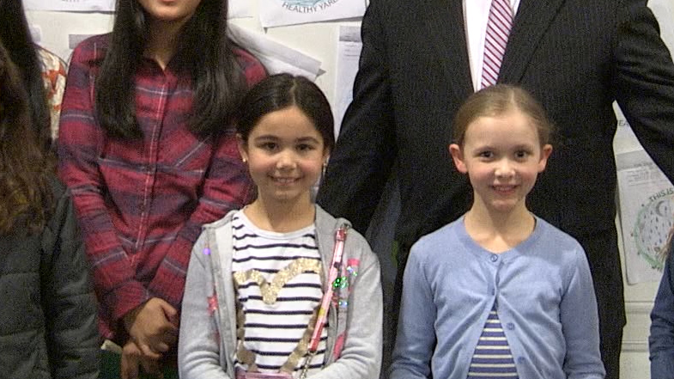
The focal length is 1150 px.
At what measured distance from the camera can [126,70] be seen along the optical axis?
2.22 m

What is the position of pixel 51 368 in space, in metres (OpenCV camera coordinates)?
(-0.52, 0.32, 2.03)

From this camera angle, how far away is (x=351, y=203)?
2.31 metres

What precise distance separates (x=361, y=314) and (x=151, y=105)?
1.94 feet

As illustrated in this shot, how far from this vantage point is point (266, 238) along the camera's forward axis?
2024mm

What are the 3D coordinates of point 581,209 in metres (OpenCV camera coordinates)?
(0.46, 0.04, 2.20)

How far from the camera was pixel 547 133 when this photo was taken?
6.55ft

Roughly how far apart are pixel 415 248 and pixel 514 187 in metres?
0.22

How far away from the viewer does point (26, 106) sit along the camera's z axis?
206 centimetres

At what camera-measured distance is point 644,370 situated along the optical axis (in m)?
2.52

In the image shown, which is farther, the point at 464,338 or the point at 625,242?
the point at 625,242

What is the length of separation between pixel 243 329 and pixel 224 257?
13 centimetres

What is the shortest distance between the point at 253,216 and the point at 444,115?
418 mm

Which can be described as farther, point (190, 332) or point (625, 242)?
point (625, 242)

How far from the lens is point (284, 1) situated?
248 centimetres

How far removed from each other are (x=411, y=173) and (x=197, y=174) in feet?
1.37

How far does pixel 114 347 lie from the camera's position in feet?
7.07

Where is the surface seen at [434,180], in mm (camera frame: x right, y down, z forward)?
(183, -17, 2199)

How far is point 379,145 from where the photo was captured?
2.33m

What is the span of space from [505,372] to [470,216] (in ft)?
0.93
